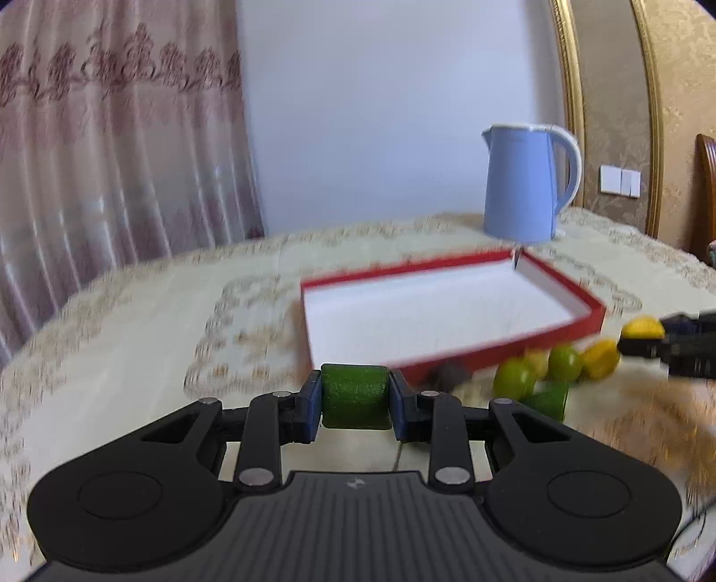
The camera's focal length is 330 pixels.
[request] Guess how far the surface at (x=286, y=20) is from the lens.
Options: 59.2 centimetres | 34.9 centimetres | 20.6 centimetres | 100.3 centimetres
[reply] 100.3 centimetres
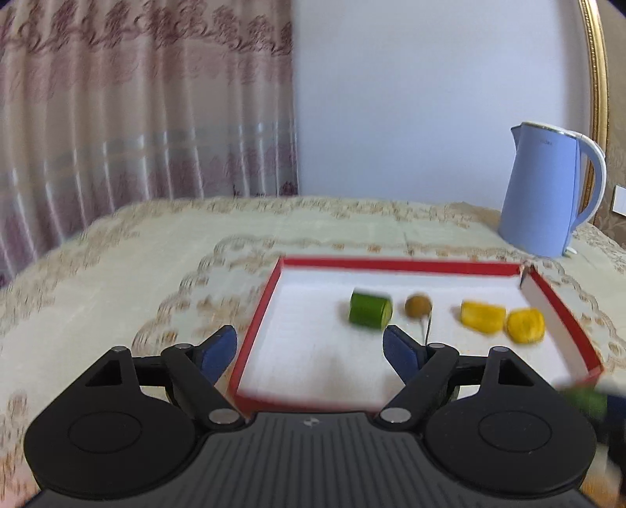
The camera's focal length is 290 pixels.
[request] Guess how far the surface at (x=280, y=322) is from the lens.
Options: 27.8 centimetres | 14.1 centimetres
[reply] 27.8 centimetres
